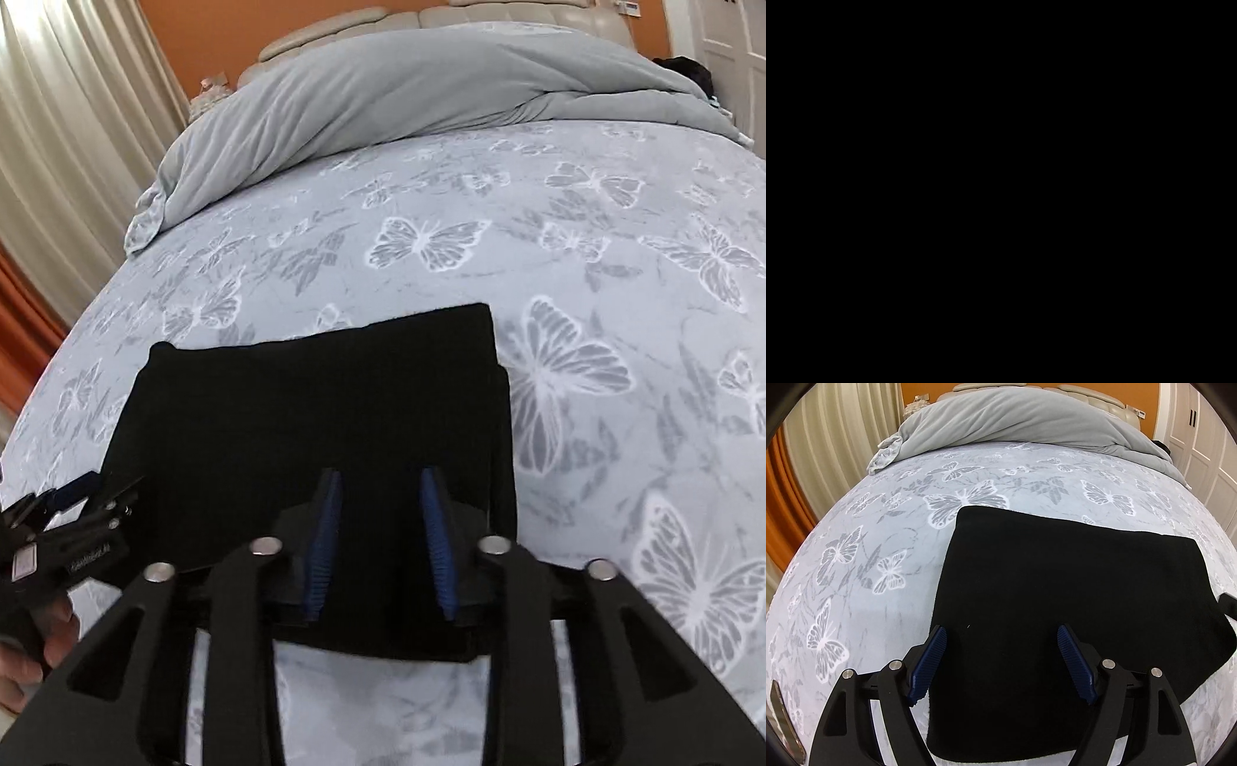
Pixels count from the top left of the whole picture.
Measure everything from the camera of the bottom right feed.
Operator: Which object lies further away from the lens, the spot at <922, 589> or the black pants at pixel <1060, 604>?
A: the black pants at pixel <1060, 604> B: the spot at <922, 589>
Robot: B
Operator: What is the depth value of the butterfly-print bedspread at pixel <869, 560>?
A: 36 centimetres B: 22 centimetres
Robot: B
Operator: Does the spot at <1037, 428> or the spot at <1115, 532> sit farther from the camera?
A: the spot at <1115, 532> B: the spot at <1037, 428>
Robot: B
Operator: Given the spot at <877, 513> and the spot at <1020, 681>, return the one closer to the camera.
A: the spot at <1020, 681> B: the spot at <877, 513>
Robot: A
